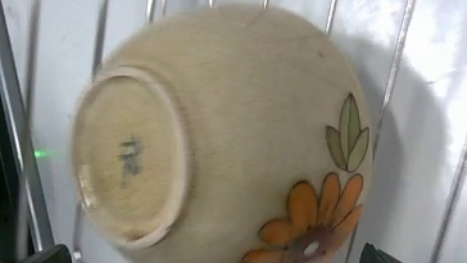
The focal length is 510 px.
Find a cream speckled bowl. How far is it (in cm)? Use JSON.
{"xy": [222, 135], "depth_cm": 14.8}
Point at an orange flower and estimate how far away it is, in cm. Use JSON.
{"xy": [316, 227], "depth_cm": 16.8}
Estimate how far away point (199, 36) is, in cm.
16.2
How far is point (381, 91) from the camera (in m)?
0.202
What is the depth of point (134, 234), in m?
0.164
